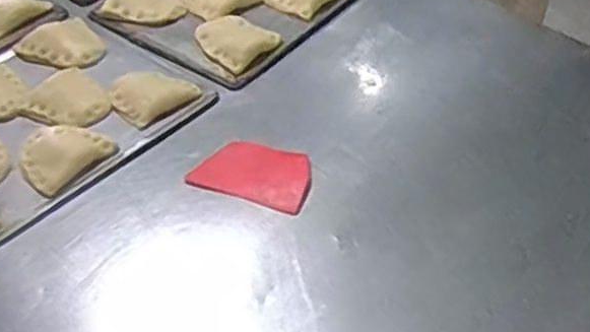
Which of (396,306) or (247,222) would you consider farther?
(247,222)

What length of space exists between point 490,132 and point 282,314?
375 mm

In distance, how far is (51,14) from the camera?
1.17 metres

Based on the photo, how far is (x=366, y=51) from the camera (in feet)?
3.44

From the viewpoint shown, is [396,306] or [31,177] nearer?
[396,306]

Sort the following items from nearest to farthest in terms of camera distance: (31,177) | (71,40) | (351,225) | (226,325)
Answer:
1. (226,325)
2. (351,225)
3. (31,177)
4. (71,40)

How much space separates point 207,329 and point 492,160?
1.300ft

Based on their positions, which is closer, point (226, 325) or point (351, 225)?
point (226, 325)

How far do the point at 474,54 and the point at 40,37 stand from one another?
0.66 m

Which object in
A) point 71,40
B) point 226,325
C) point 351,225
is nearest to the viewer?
point 226,325

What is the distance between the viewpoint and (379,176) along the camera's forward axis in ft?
2.73

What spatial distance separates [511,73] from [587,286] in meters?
0.40

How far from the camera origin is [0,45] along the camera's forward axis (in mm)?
1136

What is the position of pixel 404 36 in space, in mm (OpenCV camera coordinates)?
(173, -204, 1068)

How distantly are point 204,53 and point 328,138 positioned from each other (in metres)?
0.28

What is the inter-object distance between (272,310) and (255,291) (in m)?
0.03

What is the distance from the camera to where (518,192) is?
0.81 metres

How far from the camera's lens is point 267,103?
39.13 inches

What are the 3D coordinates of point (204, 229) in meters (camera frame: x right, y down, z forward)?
(-0.101, 0.073, 0.817)

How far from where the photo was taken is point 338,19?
1.11 metres

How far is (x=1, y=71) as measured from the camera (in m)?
1.09

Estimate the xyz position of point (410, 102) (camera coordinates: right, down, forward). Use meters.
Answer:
(0.161, -0.088, 0.938)

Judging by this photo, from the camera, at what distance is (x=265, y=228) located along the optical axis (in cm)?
81.2
